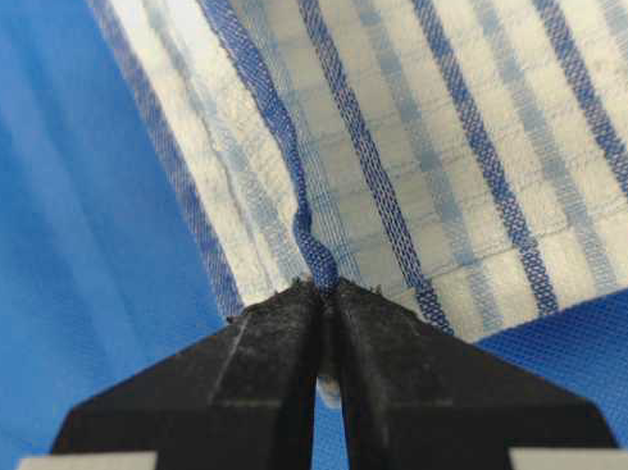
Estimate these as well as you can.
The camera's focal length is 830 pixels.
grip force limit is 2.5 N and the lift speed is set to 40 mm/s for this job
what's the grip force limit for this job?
the grip force limit is 2.5 N.
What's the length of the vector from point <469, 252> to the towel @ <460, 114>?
3cm
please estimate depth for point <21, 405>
23cm
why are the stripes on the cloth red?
they're not red, they're blue.
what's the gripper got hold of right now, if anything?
it's pinching the edge of a striped cloth between its two black fingers.
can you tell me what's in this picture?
a black two-fingered gripper is pinching a cream cloth with blue stripes, over a bright blue surface.
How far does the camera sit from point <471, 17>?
20cm
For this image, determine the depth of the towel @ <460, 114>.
20cm
